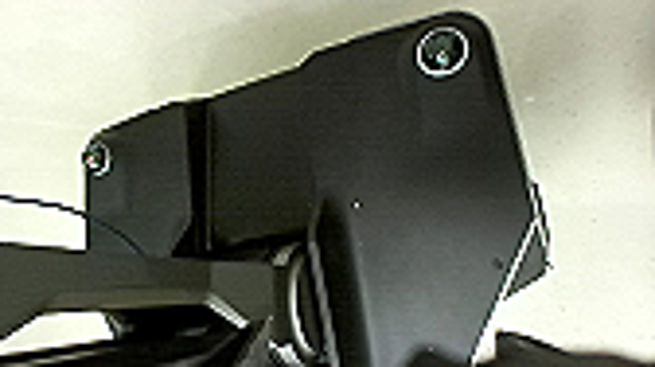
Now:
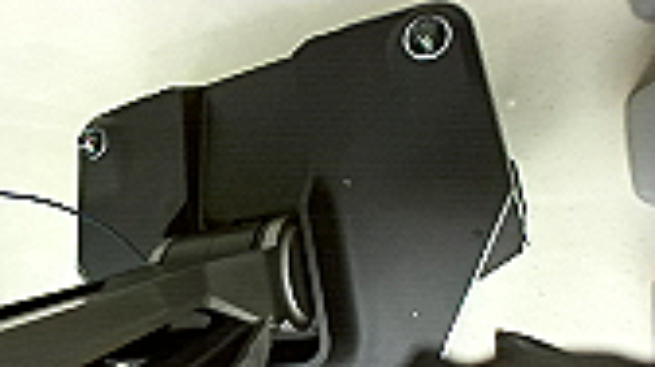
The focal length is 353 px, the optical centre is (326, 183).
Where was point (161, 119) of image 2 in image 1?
[165, 134]
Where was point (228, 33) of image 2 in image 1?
[232, 35]
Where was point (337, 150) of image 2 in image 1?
[347, 171]
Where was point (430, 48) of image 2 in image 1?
[446, 64]
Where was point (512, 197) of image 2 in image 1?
[536, 225]
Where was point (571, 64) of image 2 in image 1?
[596, 66]
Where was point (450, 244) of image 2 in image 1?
[468, 274]
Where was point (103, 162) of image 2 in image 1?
[107, 178]
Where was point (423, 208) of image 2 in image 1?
[438, 235]
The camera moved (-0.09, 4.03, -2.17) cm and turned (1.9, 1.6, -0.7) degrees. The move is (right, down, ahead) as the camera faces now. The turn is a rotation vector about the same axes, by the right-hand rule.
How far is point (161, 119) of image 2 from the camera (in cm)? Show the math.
Match in image 1: (165, 134)
Lens distortion: small
With the camera's turn undone = (165, 134) rotated by (-1.9, -1.6, 0.7) degrees = (154, 143)
Parallax in y = 143 - 119 = 24 px
Pixels from centre = 143 - 183 = -40 px
Depth = (focal length × move down - pixels from centre × move ahead) / parallax = (353 × 4.03 - (-40) × (-2.17)) / 24 = (1422.59 - 86.8) / 24 = 1335.79 / 24 = 55.7 cm
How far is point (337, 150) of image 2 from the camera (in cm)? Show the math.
Match in image 1: (347, 171)
Lens distortion: small
With the camera's turn undone = (347, 171) rotated by (-1.9, -1.6, 0.7) degrees = (337, 183)
Parallax in y = 183 - 150 = 33 px
Pixels from centre = 183 - 183 = 0 px
Depth = (focal length × move down - pixels from centre × move ahead) / parallax = (353 × 4.03 - 0 × (-2.17)) / 33 = (1422.59 - 0) / 33 = 1422.59 / 33 = 43.1 cm
